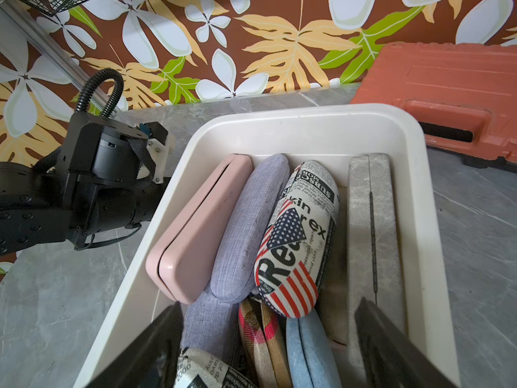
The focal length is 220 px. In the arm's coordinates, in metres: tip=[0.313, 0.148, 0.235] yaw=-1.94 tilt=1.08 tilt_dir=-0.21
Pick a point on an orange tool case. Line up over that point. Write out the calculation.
Orange tool case: pixel (489, 99)
Spot straight below the gripper: (298, 332)
Error right in the picture ≈ 0.275 m
Error up in the picture ≈ 0.259 m
Picture right, in the arm's axes = (cos(yaw), sin(yaw)) = (cos(-1.94), sin(-1.94)) = (-0.361, -0.933)
Picture up, in the arm's axes = (-sin(yaw), cos(yaw)) = (0.933, -0.361)
Move = error right × picture right + error up × picture up = 0.275 × (-0.361, -0.933) + 0.259 × (0.933, -0.361) = (0.142, -0.350) m
New position = tip + move = (0.313, 0.148) + (0.142, -0.350) = (0.455, -0.202) m
Length of the move = √(0.142² + (-0.350)²) = 0.378 m
Lined up already (within 0.02 m)? 0.378 ≥ 0.02, so no
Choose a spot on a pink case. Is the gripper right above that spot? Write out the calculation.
Pink case: pixel (181, 256)
Spot straight below the gripper: (298, 332)
Error right in the picture ≈ -0.085 m
Error up in the picture ≈ 0.049 m
Picture right, in the arm's axes = (cos(yaw), sin(yaw)) = (cos(-1.94), sin(-1.94)) = (-0.361, -0.933)
Picture up, in the arm's axes = (-sin(yaw), cos(yaw)) = (0.933, -0.361)
Move = error right × picture right + error up × picture up = -0.085 × (-0.361, -0.933) + 0.049 × (0.933, -0.361) = (0.076, 0.062) m
New position = tip + move = (0.313, 0.148) + (0.076, 0.062) = (0.389, 0.210) m
Length of the move = √(0.076² + 0.062²) = 0.098 m
Lined up (within 0.02 m)? 0.098 ≥ 0.02, so no
